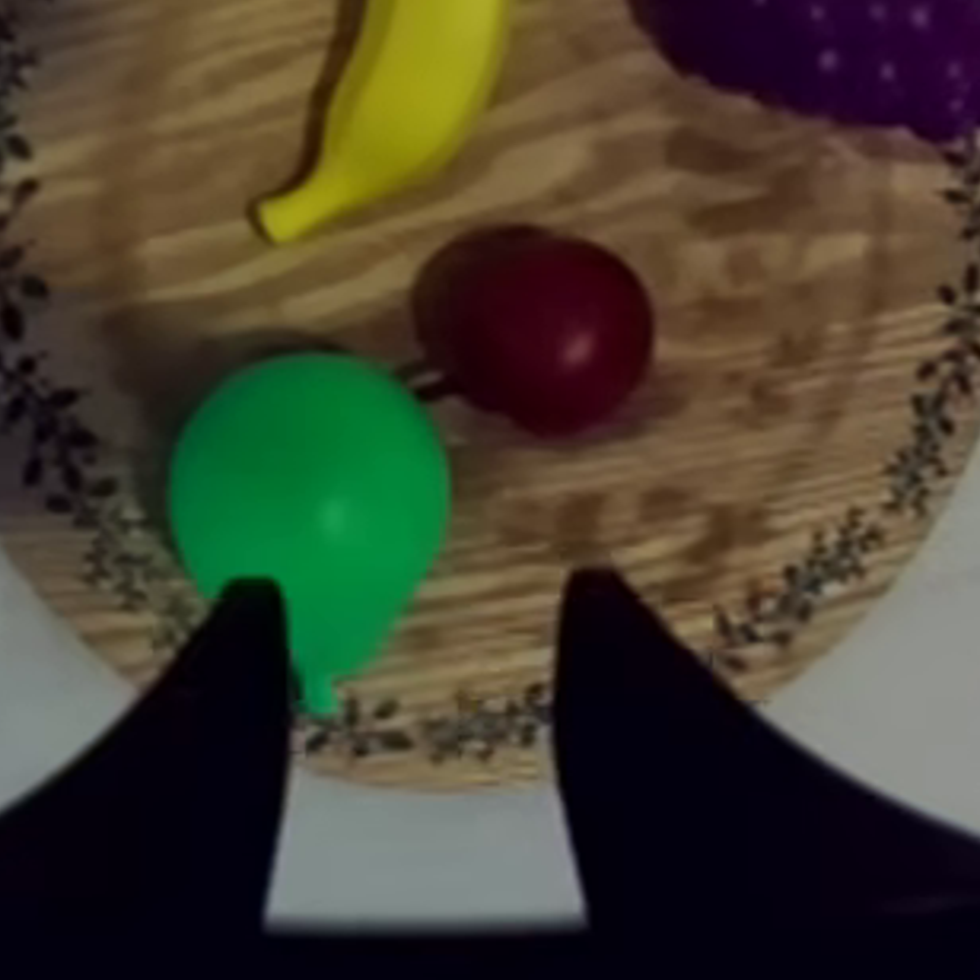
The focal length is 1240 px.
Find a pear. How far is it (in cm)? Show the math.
Pixel: (307, 485)
Edges: (205, 399), (409, 604)
Size in pixels = sqrt((409 - 205)**2 + (604 - 399)**2) = 289 px
Physical size ~ 7.0 cm
Depth = focal length * physical size / size in pixels = 1240 * 7.0 / 289 = 30.0 cm
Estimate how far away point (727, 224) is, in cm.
35.0
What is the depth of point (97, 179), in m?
0.309
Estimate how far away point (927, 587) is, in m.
0.388
